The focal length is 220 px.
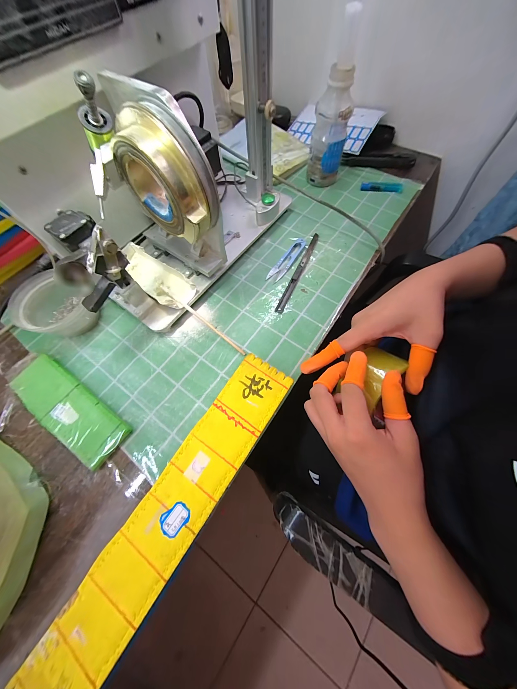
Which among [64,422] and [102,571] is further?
[64,422]

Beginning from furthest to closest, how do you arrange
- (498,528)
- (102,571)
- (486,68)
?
(486,68) → (102,571) → (498,528)

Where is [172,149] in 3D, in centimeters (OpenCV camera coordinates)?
(-7.7, -17.5, 20.0)

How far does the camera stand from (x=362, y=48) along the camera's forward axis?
40.5cm

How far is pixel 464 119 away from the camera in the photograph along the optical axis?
1.425ft

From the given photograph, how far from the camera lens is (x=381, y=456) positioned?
7.88 inches

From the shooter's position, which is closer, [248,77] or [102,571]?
[102,571]

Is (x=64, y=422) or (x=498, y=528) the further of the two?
(x=64, y=422)

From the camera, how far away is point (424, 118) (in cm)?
46.0

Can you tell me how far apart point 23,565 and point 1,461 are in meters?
0.113

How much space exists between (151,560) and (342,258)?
1.518 feet

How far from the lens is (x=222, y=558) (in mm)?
729

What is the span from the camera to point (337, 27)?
1.880ft

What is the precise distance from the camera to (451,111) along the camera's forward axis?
0.440m

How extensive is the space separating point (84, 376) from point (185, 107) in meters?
0.419

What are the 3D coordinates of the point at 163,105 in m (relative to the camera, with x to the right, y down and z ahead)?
(-0.082, -0.207, 0.193)

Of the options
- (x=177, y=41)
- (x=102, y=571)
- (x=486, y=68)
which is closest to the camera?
(x=102, y=571)

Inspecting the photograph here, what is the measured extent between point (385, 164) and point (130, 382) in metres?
0.638

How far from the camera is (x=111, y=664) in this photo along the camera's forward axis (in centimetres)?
18.5

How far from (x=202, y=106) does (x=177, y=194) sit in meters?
0.261

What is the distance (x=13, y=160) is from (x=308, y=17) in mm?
802

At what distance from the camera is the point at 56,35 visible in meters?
0.193

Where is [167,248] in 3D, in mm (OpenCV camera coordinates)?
(-144, -151, 352)
